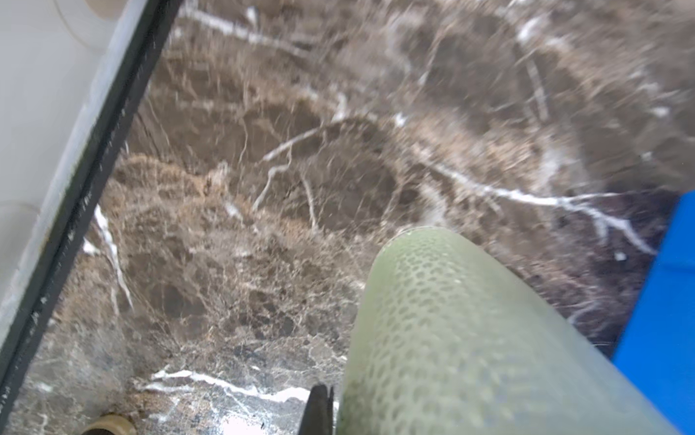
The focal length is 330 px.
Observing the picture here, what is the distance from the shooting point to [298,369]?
0.764 ft

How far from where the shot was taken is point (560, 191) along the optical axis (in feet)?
0.82

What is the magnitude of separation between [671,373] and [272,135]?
287 millimetres

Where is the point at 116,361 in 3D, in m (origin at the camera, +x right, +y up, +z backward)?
(-0.159, -0.093, -0.223)

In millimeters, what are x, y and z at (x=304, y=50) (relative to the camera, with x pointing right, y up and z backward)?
(-31, 111, -235)

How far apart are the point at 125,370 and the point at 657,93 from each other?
1.409 ft

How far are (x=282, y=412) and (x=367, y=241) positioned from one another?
0.418 ft

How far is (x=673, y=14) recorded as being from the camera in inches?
10.12

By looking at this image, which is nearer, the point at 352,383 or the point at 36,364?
the point at 352,383

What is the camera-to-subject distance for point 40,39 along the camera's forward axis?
0.682 feet

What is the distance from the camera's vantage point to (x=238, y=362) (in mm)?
230

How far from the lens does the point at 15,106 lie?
20.7 centimetres

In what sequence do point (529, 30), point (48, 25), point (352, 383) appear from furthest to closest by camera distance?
point (529, 30), point (48, 25), point (352, 383)

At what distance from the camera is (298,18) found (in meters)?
0.23

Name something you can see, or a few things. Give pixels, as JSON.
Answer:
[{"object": "pale green dotted cup", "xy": [458, 356]}]

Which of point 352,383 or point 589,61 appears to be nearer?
point 352,383

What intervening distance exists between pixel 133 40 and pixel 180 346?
230 mm

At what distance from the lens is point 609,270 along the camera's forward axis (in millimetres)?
251
